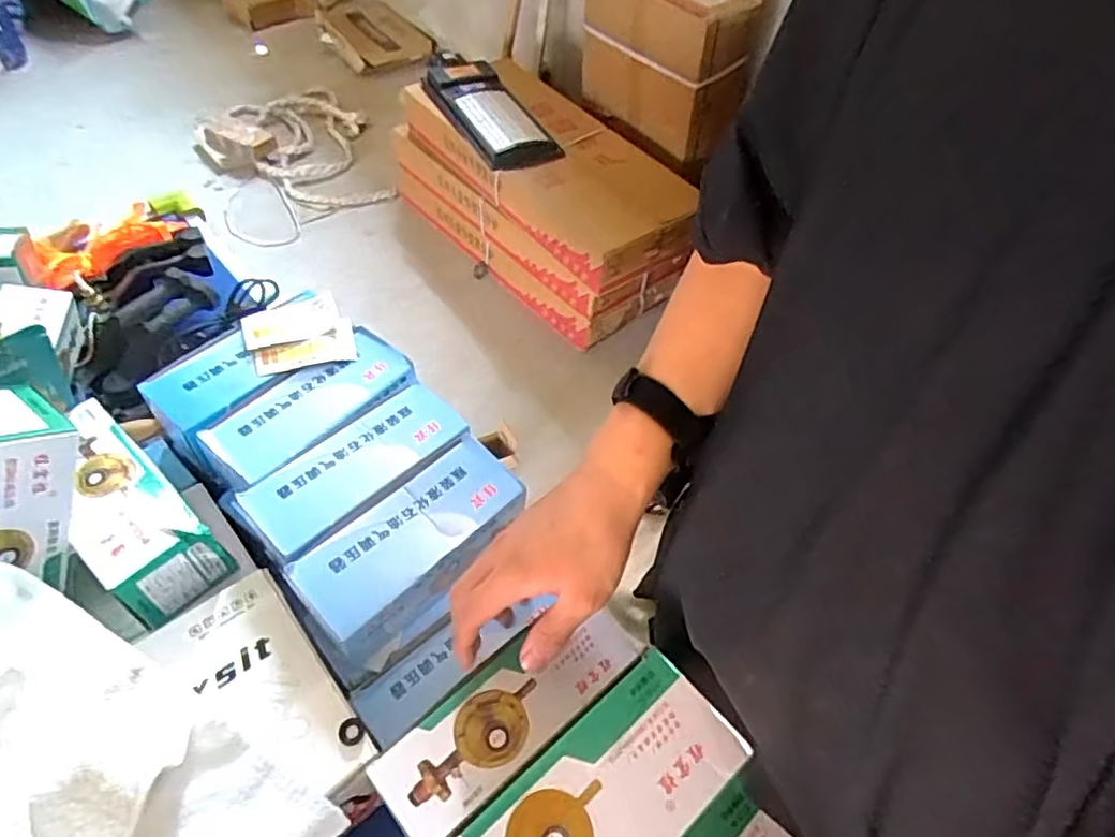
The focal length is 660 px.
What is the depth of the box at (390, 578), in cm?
53.3
